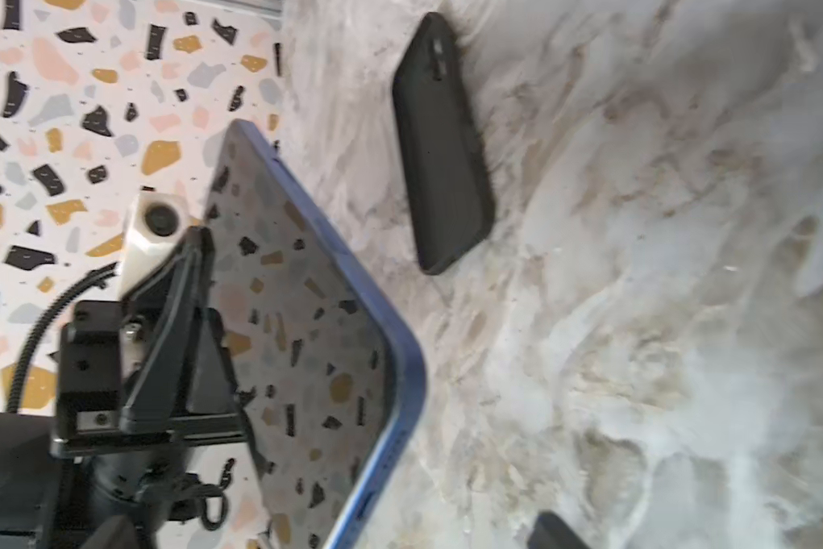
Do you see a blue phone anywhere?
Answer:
yes
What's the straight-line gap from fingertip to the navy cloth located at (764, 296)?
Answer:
no navy cloth visible
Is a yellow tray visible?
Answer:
no
